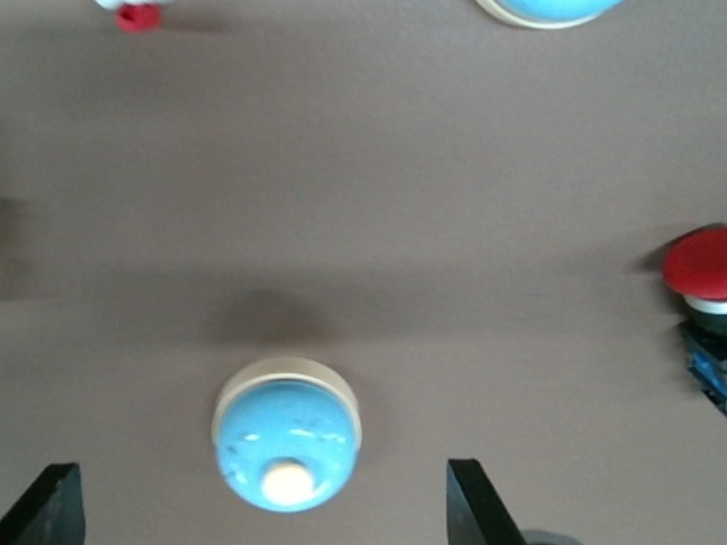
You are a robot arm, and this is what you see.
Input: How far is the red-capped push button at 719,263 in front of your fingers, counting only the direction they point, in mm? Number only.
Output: 65
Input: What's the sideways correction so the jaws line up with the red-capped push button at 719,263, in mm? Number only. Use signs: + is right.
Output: 163
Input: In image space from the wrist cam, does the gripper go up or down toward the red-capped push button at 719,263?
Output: up
